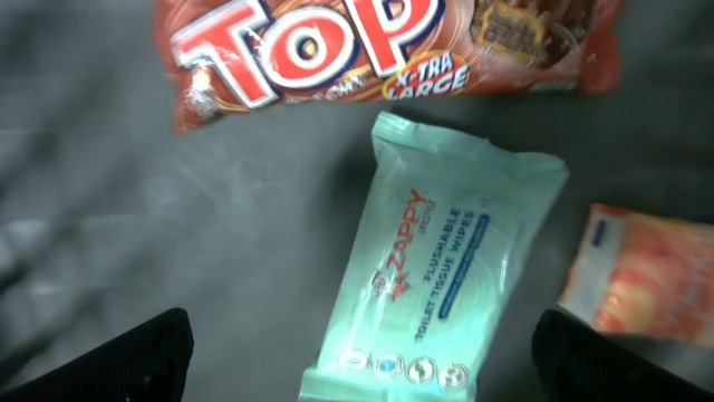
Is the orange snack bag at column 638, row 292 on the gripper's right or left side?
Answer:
right
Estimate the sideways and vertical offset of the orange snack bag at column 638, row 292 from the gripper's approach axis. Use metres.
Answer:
right by 0.115, then down by 0.026
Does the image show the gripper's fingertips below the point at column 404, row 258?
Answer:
yes
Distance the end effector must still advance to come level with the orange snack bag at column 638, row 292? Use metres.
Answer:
0.045
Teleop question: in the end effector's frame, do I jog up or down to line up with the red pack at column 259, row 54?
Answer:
up
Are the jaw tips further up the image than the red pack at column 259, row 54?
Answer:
no
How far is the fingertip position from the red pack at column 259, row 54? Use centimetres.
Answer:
9.3
